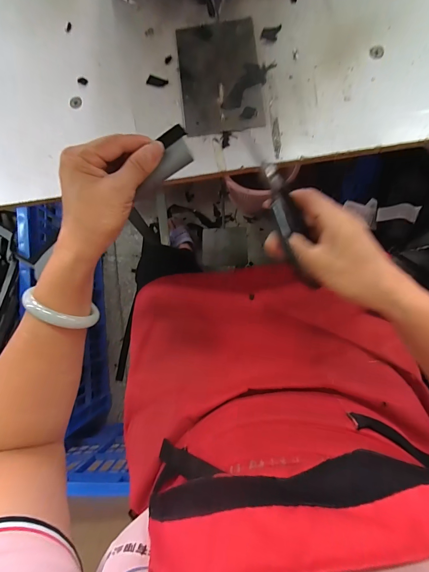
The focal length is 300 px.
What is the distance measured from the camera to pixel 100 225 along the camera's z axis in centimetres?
25.9

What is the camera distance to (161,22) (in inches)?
14.57

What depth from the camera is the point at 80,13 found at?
38.2cm

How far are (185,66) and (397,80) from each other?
246 mm

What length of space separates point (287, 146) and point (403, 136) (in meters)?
0.126

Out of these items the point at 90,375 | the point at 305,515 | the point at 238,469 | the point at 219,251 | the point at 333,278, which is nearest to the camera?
the point at 305,515

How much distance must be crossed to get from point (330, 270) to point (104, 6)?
0.436m

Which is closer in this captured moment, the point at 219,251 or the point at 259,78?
the point at 259,78

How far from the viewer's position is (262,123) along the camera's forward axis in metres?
0.343

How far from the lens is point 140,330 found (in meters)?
0.491

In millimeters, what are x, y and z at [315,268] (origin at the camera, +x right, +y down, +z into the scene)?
(90, -16, 266)

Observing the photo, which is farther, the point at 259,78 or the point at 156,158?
the point at 259,78

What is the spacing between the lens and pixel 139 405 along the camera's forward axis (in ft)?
1.481

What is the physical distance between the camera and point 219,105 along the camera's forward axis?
34.8 cm

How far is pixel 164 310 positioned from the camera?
0.480 meters

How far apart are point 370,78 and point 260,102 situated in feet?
0.421

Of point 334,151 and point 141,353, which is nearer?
point 334,151

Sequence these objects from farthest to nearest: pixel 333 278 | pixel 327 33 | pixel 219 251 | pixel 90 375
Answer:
1. pixel 90 375
2. pixel 219 251
3. pixel 327 33
4. pixel 333 278

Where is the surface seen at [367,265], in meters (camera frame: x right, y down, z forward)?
(0.132, -0.018, 0.257)

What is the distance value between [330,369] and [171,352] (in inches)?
9.21

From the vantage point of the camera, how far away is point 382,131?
1.086 feet

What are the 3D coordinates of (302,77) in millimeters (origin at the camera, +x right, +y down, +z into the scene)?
(102, -242, 347)

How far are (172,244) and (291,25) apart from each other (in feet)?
2.185
